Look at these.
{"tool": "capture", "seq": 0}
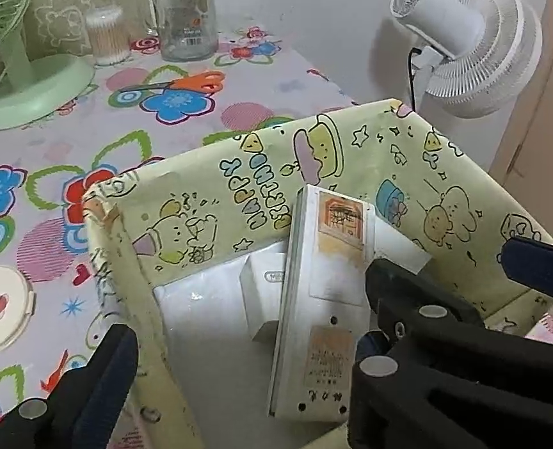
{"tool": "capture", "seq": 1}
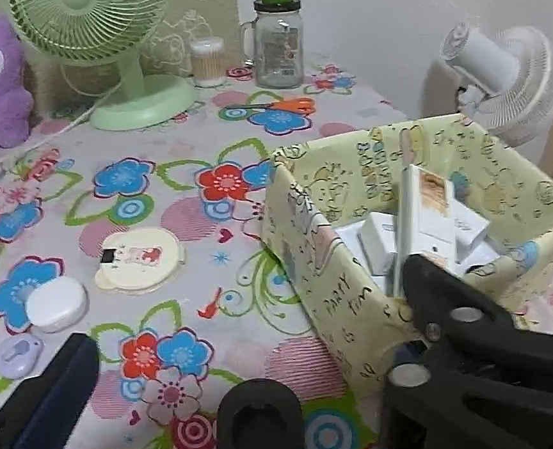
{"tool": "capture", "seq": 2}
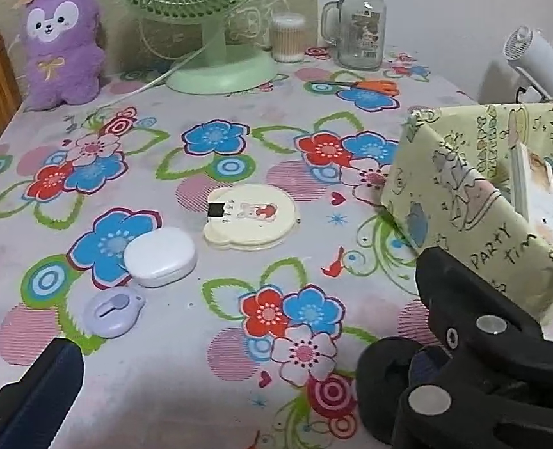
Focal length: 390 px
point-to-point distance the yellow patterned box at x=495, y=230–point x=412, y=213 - 90 millimetres
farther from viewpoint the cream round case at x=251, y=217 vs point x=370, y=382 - The cream round case at x=251, y=217
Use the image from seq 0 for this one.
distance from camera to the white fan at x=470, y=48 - 588 millimetres
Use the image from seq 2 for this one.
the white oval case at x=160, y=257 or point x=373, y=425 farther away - The white oval case at x=160, y=257
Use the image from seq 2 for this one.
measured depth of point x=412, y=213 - 284 millimetres
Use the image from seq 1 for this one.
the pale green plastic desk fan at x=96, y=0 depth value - 359 millimetres
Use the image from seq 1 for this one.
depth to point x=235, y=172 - 429 millimetres
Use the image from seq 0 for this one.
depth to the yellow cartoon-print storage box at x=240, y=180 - 209 millimetres
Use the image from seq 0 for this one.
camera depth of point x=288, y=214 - 246 millimetres
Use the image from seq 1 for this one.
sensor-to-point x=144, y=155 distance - 465 millimetres
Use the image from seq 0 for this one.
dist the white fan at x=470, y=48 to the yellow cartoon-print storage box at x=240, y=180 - 601 millimetres
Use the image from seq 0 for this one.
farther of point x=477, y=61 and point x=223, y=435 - Point x=477, y=61
